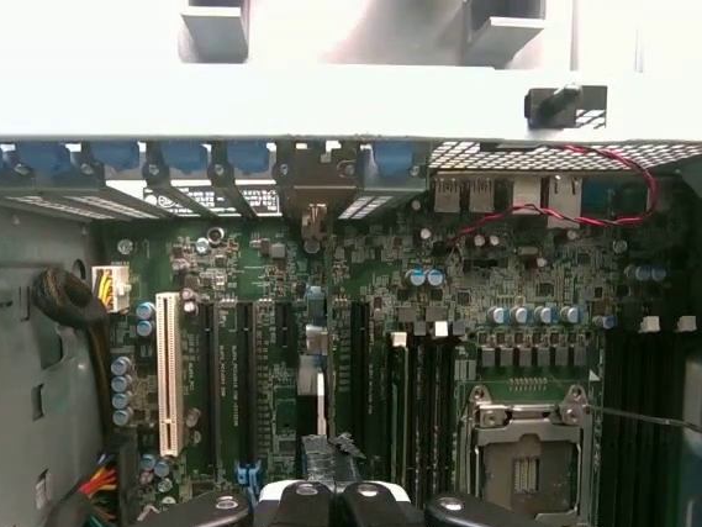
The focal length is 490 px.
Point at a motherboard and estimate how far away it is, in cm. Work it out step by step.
Position in the image: (437, 336)
Edges: (111, 368), (604, 360)
Size in the image = sqrt((604 - 111)^2 + (368 - 360)^2) = 493 px
Physical size ≈ 27.1 cm
Distance from the camera = focal length * physical size / size in the image = 490 * 27.1 / 493 = 26.9 cm
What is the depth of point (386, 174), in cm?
15.0
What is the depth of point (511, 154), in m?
0.20
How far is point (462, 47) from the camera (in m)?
0.27
